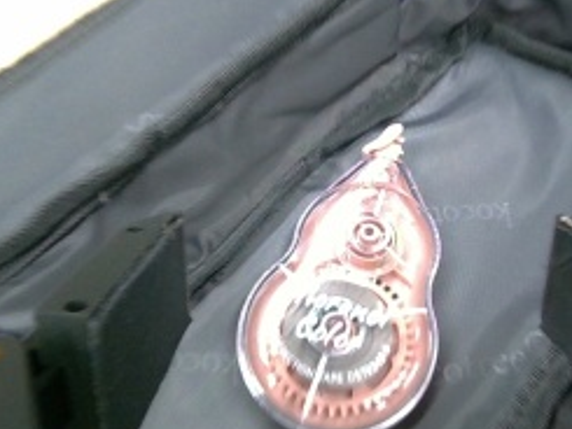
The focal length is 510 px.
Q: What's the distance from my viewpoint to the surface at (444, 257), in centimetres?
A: 14.7
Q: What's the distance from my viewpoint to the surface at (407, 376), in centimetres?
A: 13.0
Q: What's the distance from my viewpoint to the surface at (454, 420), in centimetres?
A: 12.4
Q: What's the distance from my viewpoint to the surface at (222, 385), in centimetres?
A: 14.5
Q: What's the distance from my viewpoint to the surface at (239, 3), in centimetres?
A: 16.6
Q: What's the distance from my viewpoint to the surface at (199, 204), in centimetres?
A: 15.5
